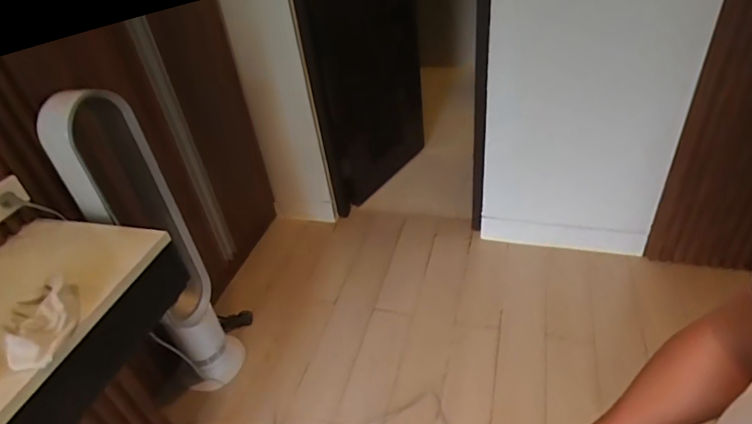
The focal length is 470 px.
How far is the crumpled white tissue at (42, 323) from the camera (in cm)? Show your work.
Opposite edges: (74, 285), (12, 370)
True size ≈ 17.3 cm
Size in pixels = √((74 − 12)² + (370 − 285)²) = 105 px
Depth = focal length × true size ÷ size in pixels = 470 × 17.3 ÷ 105 = 77.4 cm
